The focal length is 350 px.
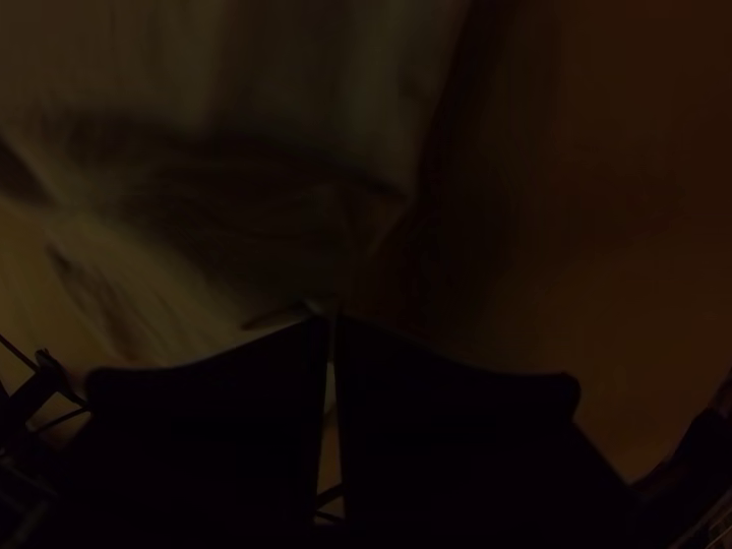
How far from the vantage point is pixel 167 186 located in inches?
4.58

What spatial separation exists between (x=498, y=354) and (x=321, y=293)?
9.5 centimetres

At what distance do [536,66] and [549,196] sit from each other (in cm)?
5.3

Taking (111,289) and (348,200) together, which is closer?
(348,200)

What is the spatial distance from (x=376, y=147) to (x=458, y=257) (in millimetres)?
56

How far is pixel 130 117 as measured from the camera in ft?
0.395

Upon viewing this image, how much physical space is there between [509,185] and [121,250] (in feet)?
0.556

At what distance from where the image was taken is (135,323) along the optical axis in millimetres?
153

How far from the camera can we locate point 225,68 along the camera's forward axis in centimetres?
11.2

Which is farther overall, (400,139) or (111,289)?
(111,289)

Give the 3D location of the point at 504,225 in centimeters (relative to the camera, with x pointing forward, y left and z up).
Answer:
(13.4, -5.7, 1.9)

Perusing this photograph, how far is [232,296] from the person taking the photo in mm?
128

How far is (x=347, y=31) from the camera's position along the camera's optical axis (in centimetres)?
10.4

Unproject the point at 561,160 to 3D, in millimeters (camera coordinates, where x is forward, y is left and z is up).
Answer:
(120, -81, 43)

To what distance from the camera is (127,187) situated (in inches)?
4.64

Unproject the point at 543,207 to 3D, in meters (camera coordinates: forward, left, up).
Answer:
(0.130, -0.074, 0.025)

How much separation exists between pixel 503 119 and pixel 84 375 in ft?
1.135

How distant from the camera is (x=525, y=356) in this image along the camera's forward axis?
16.1cm

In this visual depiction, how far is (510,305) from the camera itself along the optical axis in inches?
5.91

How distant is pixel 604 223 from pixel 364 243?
0.109 m
